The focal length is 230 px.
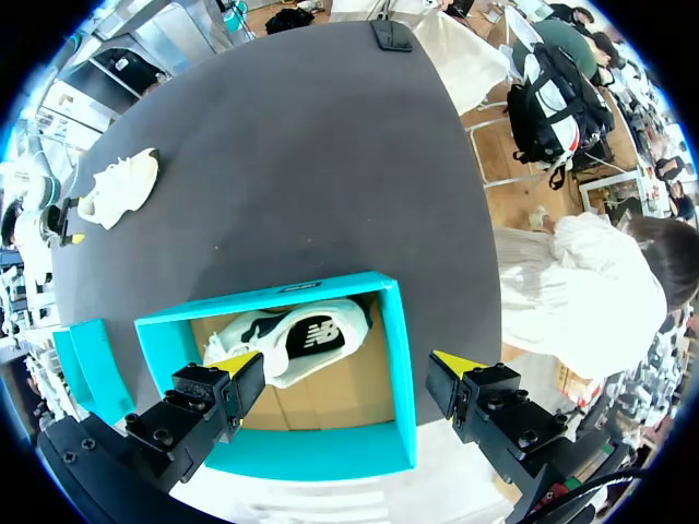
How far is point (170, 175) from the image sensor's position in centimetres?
35.4

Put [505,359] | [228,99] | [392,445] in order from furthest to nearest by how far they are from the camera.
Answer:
1. [505,359]
2. [228,99]
3. [392,445]

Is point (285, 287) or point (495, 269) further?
point (495, 269)

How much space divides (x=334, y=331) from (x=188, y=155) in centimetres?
44.9

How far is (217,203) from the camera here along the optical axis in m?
0.358

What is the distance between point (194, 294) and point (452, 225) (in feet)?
1.583

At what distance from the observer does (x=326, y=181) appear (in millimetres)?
359

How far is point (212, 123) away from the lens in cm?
35.1

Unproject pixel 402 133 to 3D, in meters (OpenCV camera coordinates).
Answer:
(0.098, -0.239, 0.356)

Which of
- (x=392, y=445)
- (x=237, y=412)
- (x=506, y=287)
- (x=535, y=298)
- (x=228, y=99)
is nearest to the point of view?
(x=237, y=412)

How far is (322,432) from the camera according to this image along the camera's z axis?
360mm

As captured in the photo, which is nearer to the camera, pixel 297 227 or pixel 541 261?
pixel 297 227

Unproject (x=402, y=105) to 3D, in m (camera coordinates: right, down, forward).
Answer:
(0.105, -0.309, 0.354)

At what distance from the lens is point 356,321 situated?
26.7 cm

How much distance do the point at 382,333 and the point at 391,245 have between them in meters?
0.145

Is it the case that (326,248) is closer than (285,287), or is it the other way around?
(285,287)

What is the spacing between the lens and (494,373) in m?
0.070

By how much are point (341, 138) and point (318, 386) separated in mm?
436

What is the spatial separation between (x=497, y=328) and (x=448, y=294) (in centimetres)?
14.1

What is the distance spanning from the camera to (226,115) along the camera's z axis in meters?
0.350

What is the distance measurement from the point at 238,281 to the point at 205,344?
14.7cm

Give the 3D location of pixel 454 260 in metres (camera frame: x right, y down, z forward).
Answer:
(0.184, -0.012, 0.366)

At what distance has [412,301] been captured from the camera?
1.208ft
